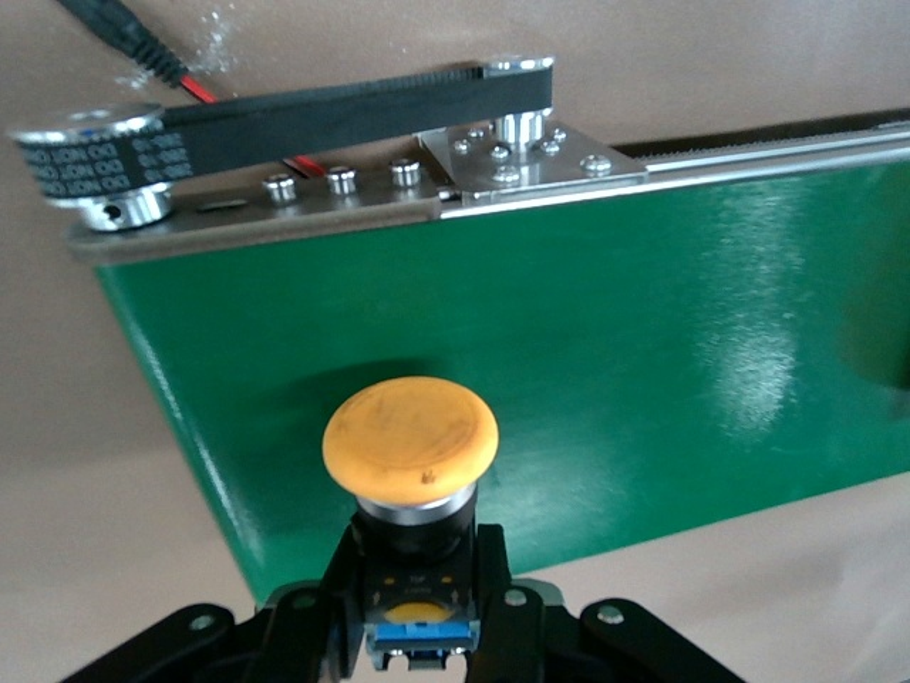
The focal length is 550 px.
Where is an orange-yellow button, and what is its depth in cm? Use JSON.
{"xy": [408, 440], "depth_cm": 12.3}
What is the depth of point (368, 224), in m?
0.127
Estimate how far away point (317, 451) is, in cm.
15.9
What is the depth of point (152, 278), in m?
0.121
